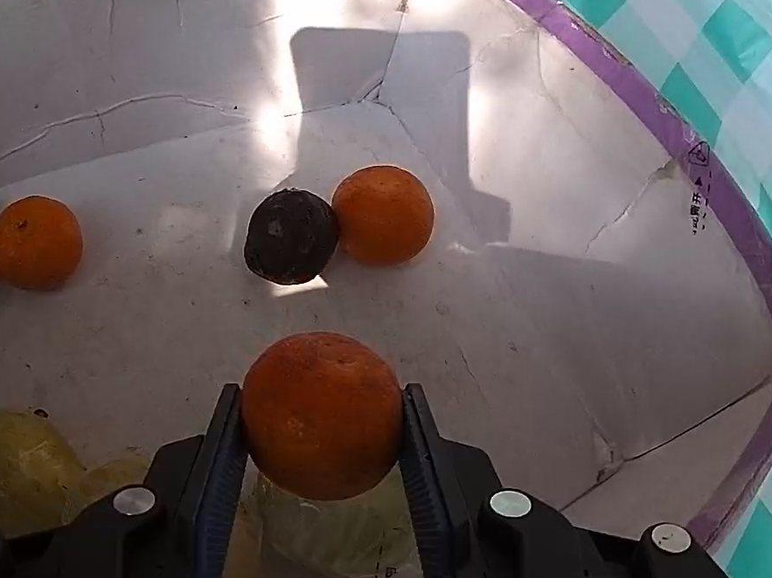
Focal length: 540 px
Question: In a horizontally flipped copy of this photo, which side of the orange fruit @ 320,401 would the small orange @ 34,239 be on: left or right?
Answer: right

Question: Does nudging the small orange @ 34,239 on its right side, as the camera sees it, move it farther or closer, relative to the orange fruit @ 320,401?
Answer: farther

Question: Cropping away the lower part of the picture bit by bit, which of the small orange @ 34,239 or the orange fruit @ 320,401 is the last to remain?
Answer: the small orange

